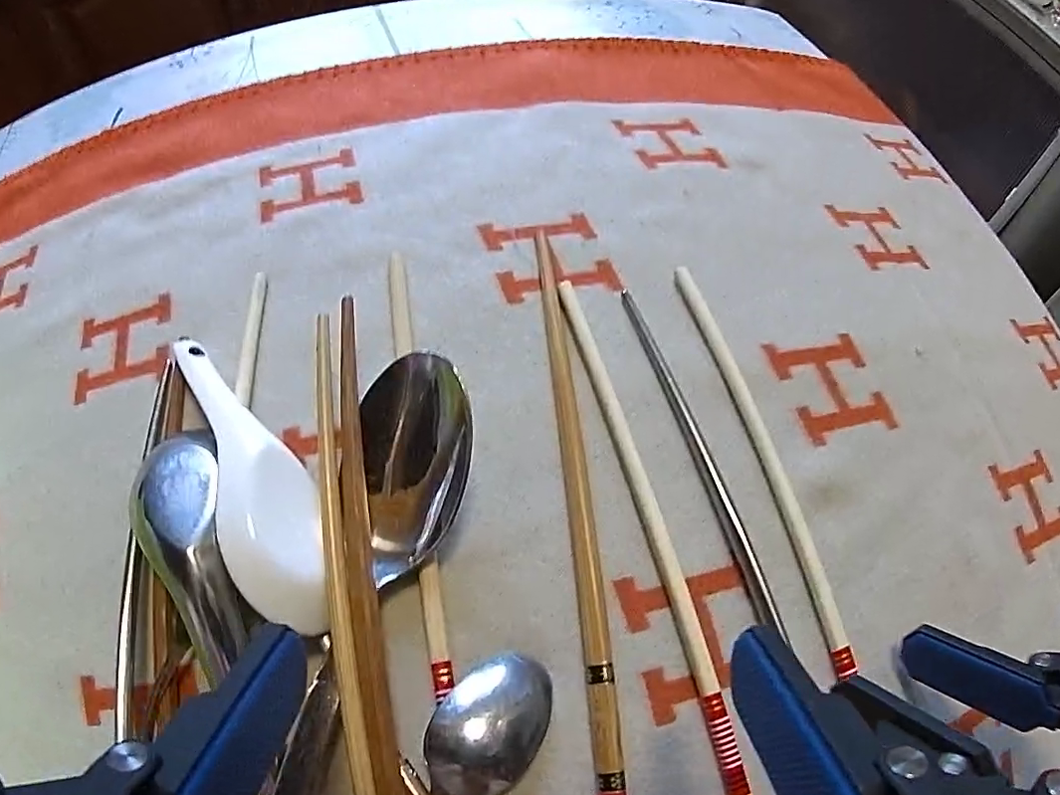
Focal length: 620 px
Were this image turned on its side clockwise, would the white ceramic spoon located at [262, 495] be shown below or above the small metal spoon located at [491, 728]? Answer: above
To crop this photo so the white ceramic spoon located at [262, 495] is cut out but the small metal spoon located at [491, 728] stays in, which side should be trimmed: left or right? Answer: left
Reading the picture downward from its upper edge, which comes last, the small metal spoon located at [491, 728] or the large metal spoon located at [416, 465]? Answer: the small metal spoon
